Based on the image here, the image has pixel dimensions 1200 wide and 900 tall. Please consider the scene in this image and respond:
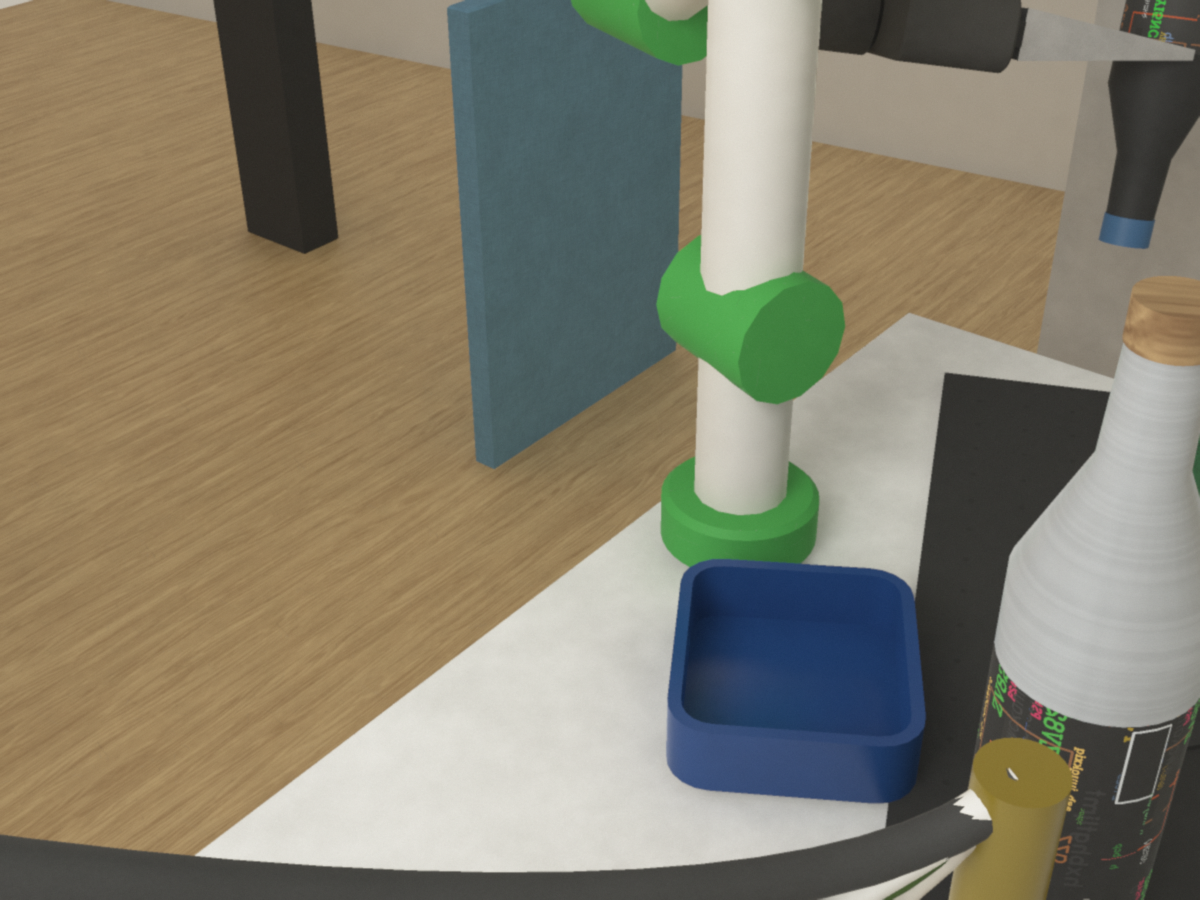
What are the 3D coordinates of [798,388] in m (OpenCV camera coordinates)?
(0.105, -0.033, 0.790)

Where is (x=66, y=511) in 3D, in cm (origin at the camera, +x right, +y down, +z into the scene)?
(-89.9, 10.4, 250.4)

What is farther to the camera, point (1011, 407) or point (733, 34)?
point (1011, 407)

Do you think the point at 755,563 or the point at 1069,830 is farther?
the point at 755,563

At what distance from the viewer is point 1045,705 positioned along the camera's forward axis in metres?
0.535

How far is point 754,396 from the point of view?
30.51 inches

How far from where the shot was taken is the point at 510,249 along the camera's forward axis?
7.942 feet

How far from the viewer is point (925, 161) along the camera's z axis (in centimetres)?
373.8

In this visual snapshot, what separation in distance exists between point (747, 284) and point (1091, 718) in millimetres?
310

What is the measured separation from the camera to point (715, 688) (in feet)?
2.496

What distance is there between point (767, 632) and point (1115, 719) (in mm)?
288

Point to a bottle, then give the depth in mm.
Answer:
[1114, 610], 506 mm

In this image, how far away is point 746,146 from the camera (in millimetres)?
720

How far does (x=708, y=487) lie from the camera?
0.839m

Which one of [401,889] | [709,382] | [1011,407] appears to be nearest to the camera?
[401,889]

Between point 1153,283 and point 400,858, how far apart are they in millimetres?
410

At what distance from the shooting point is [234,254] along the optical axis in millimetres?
3334

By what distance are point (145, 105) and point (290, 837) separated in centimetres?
380.3
